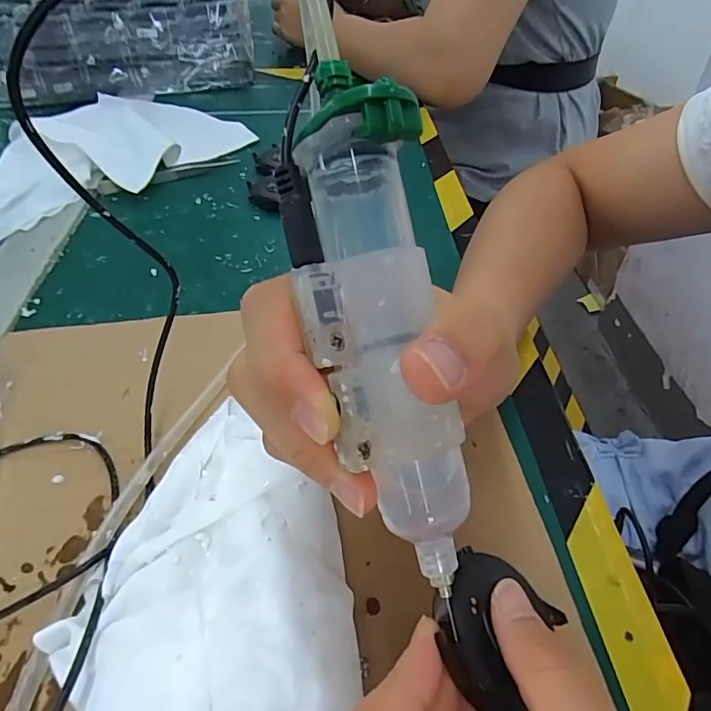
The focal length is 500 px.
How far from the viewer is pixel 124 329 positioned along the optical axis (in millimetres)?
300

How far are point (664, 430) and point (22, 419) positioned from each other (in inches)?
46.03

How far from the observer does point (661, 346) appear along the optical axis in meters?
1.073

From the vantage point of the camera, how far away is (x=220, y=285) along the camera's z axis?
0.332m

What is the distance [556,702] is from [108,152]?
46.7 cm

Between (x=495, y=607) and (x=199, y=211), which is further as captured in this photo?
(x=199, y=211)

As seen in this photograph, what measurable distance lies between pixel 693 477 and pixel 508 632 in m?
0.346

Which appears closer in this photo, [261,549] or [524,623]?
[524,623]

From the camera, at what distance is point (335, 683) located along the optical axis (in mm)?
158

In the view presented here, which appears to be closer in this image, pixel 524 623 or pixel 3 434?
pixel 524 623

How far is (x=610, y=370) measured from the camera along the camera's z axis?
4.097 feet

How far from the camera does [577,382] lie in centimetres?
123.1

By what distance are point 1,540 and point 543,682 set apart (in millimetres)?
209

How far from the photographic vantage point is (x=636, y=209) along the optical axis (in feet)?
0.975

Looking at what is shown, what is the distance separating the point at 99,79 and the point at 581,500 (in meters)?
0.632

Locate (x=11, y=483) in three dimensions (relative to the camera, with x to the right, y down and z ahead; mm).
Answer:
(-151, 55, 233)

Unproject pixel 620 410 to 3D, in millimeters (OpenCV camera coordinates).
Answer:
(635, 128, 1163)

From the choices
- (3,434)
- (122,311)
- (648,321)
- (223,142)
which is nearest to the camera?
(3,434)

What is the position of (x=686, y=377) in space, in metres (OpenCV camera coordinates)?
(0.685, 0.043, 0.997)

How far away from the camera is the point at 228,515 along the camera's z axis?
0.652 ft

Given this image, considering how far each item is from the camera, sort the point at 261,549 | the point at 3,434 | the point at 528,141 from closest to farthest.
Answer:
the point at 261,549 → the point at 3,434 → the point at 528,141

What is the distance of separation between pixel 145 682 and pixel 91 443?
116 millimetres

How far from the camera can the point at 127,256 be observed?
35.5 centimetres
